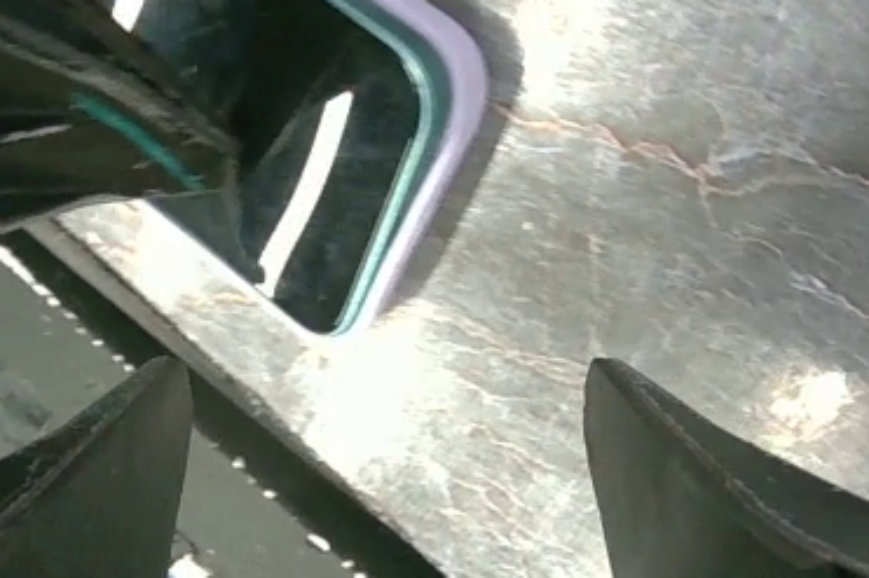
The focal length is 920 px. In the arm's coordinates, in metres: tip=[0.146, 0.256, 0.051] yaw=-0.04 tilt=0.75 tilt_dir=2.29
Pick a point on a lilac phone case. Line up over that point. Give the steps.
Lilac phone case: pixel (460, 62)
Going straight down, the gripper lands at: (502, 296)
Gap right in the image ≈ -0.005 m
Gap up in the image ≈ 0.047 m
Image right, in the arm's axes = (cos(yaw), sin(yaw)) = (cos(-0.04), sin(-0.04)) = (0.999, -0.040)
Image up, in the arm's axes = (-sin(yaw), cos(yaw)) = (0.040, 0.999)
Move = gap right × image right + gap up × image up = -0.005 × (0.999, -0.040) + 0.047 × (0.040, 0.999) = (-0.003, 0.047) m
Goal = tip + move = (0.146, 0.256) + (-0.003, 0.047) = (0.143, 0.303) m
Length of the move = √((-0.003)² + 0.047²) = 0.047 m
Lined up before moving (within 0.02 m)? 0.047 ≥ 0.02, so no
